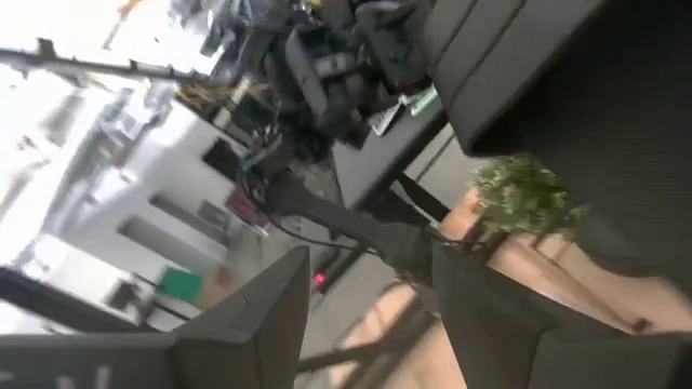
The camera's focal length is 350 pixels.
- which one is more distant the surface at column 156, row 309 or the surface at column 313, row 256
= surface at column 156, row 309
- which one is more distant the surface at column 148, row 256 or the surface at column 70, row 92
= surface at column 148, row 256
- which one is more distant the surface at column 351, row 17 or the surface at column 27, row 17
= surface at column 27, row 17
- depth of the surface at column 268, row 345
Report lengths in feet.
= 0.2
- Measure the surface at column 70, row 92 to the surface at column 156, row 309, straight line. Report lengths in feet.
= 10.8
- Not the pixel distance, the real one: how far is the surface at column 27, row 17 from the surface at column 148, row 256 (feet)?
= 11.9
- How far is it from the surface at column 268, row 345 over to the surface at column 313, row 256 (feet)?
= 3.4
